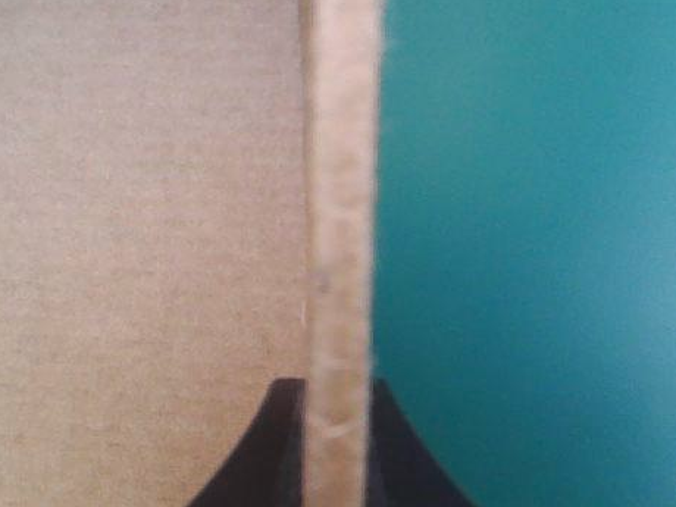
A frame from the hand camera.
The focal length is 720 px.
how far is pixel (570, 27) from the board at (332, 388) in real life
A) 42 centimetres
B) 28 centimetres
A) 42 centimetres

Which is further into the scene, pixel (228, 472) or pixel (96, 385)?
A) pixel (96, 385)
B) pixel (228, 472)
A) pixel (96, 385)

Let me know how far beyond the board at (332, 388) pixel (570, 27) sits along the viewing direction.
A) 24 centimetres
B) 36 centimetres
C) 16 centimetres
B) 36 centimetres

